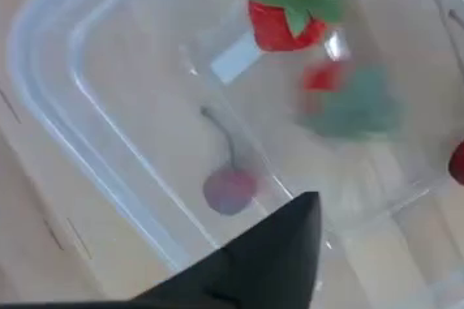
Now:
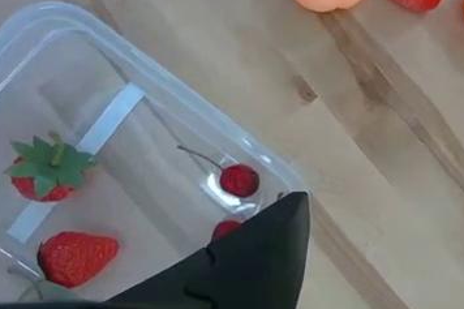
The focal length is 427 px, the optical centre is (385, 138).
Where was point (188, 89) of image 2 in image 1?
out of view
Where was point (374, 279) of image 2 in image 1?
out of view
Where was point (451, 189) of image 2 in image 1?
out of view
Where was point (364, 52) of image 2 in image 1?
out of view
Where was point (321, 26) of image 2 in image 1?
out of view
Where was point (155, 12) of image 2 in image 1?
out of view
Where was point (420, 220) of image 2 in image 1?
out of view
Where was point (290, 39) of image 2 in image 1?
out of view
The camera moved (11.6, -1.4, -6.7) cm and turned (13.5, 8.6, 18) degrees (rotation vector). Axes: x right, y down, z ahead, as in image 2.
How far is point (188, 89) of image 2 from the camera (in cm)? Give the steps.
Match in image 1: out of view, so can't triangulate
Depth by eye ≈ 27.2 cm
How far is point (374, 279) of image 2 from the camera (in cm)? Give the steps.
Match in image 1: out of view, so can't triangulate
Depth by eye ≈ 29.0 cm
